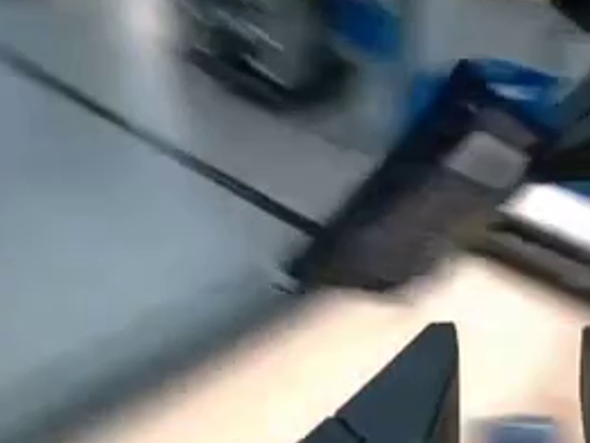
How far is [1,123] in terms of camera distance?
3230 millimetres

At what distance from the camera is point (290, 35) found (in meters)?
3.059

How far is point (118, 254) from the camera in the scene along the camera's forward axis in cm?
236.3

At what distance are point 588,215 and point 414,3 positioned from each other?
2.222 m

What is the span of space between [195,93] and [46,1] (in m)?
1.571

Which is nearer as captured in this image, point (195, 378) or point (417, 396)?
point (417, 396)

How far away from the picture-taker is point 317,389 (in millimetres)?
625

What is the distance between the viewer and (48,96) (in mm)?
3483

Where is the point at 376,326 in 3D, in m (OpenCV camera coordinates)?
(0.078, 0.100, 0.693)

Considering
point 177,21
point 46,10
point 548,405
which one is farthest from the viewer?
point 46,10

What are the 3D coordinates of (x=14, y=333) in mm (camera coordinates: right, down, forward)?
(-702, 291, 2074)

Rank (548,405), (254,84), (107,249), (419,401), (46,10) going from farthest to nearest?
(46,10) → (254,84) → (107,249) → (548,405) → (419,401)

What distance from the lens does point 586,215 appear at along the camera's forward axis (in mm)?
821

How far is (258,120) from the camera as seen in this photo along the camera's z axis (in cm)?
319.4

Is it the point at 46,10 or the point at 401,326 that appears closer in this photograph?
the point at 401,326

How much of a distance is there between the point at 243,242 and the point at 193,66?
160.6 cm

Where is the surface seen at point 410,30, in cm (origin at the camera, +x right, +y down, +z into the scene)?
(46.4, -76.3, 290.9)

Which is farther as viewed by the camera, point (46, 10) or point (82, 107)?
point (46, 10)

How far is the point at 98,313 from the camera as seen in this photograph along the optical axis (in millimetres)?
2114

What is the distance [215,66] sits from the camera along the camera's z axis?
3.441 meters

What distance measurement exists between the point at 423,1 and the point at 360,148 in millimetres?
637

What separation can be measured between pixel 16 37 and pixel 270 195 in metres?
2.201

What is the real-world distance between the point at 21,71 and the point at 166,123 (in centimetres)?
96.1
